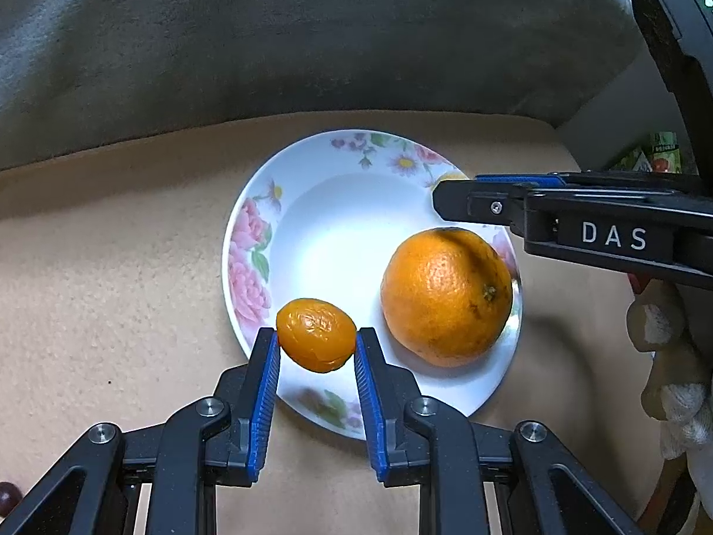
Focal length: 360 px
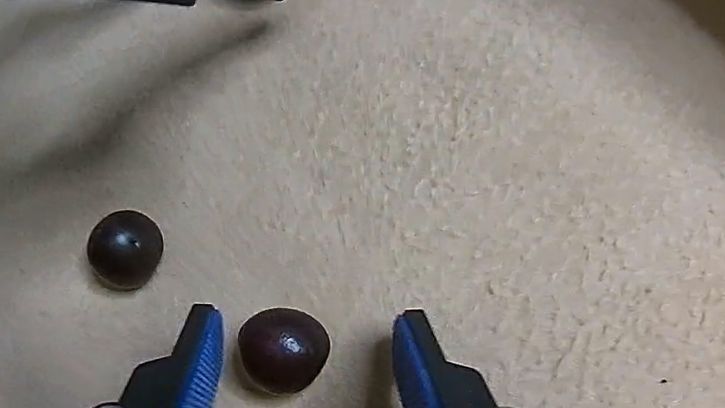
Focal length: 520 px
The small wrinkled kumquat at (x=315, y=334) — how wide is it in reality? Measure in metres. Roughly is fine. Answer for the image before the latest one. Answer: A gripper closing on the small wrinkled kumquat at (x=315, y=334) needs an opening of about 0.03 metres.
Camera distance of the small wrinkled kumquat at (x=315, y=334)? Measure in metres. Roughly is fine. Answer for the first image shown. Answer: The small wrinkled kumquat at (x=315, y=334) lies at roughly 0.11 metres from the camera.
